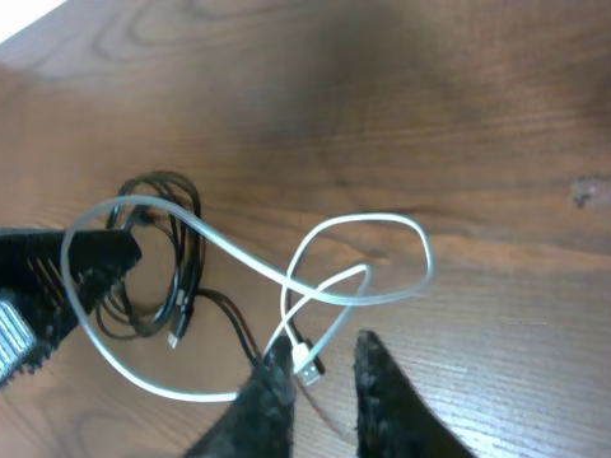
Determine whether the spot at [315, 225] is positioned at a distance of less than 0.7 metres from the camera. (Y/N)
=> Y
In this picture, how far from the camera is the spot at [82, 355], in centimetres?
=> about 48.5 centimetres
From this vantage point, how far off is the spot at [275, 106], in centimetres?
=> about 33.5 centimetres
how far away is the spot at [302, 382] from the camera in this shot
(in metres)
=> about 0.294 metres
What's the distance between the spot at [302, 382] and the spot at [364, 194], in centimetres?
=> about 14.0 centimetres
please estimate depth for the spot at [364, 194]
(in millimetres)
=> about 278 millimetres
